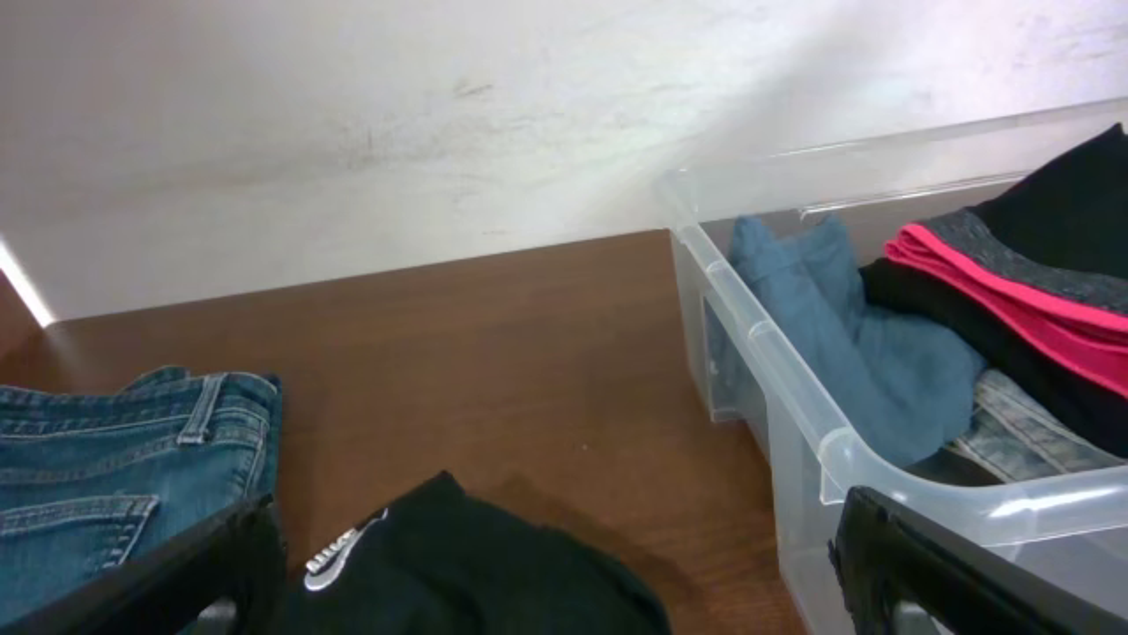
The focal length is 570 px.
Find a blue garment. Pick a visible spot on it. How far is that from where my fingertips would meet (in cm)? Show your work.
Where the fingertips would meet: pixel (560, 522), depth ~ 9.5 cm
Blue garment: pixel (894, 367), depth ~ 28.4 cm
Forward = object depth - fingertip depth = 28.4 - 9.5 = 18.9 cm
Right of the fingertips ~ 16.5 cm
Down from the fingertips ~ -1.0 cm
Distance = sqrt(forward**2 + right**2 + down**2) = sqrt(18.9**2 + 16.5**2 + (-1.0)**2) = 25.1 cm
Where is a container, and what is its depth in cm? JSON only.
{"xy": [887, 182], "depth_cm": 35.3}
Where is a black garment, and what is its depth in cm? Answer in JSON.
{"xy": [455, 570], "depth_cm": 23.9}
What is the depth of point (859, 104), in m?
0.582
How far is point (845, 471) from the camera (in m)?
0.142
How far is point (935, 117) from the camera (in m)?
0.592
